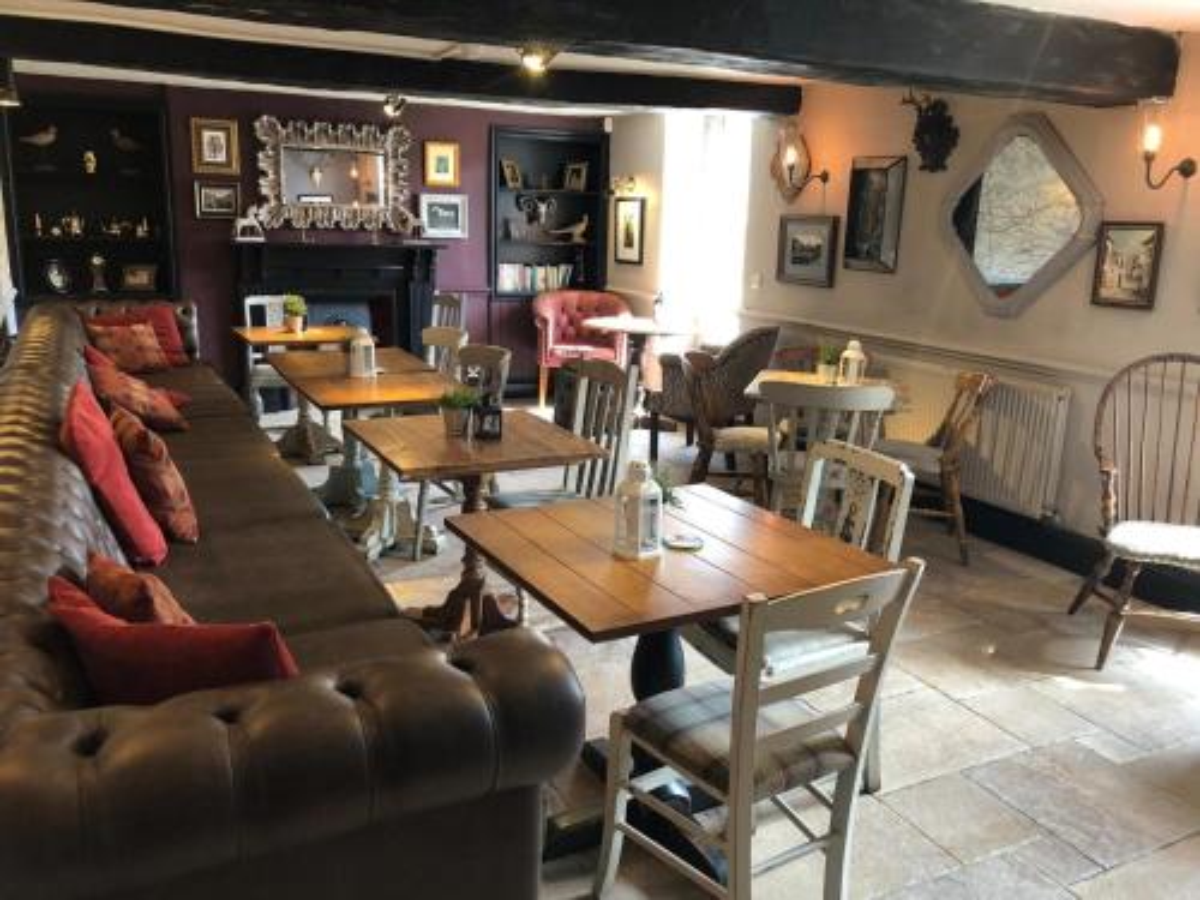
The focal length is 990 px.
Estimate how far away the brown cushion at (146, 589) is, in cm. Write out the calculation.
Endpoints: (85, 578), (195, 620)
True size ≈ 20.9 cm
Size in pixels = √((195 − 85)² + (620 − 578)²) = 118 px
Depth = focal length × true size ÷ size in pixels = 990 × 20.9 ÷ 118 = 175.3 cm
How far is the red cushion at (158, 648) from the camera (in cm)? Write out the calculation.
Endpoints: (52, 617), (298, 672)
True size ≈ 38.0 cm
Size in pixels = √((298 − 52)² + (672 − 617)²) = 252 px
Depth = focal length × true size ÷ size in pixels = 990 × 38.0 ÷ 252 = 149.3 cm
